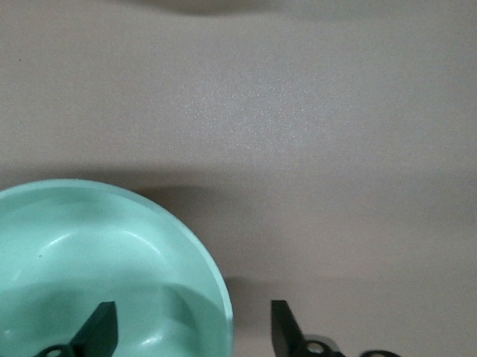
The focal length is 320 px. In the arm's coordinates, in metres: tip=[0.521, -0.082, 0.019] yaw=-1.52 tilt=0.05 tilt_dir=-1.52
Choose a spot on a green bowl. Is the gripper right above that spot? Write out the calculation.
Green bowl: pixel (56, 260)
Going straight down, the gripper lands at: (194, 309)
Gap right in the picture ≈ -0.074 m
Gap up in the picture ≈ 0.026 m
Picture right, in the arm's axes = (cos(yaw), sin(yaw)) = (cos(-1.52), sin(-1.52)) = (0.051, -0.999)
Picture up, in the arm's axes = (-sin(yaw), cos(yaw)) = (0.999, 0.051)
Move = gap right × picture right + gap up × picture up = -0.074 × (0.051, -0.999) + 0.026 × (0.999, 0.051) = (0.022, 0.075) m
Target = tip + move = (0.521, -0.082) + (0.022, 0.075) = (0.543, -0.007) m
Distance to move = √(0.022² + 0.075²) = 0.078 m
Lined up (within 0.02 m)? 0.078 ≥ 0.02, so no
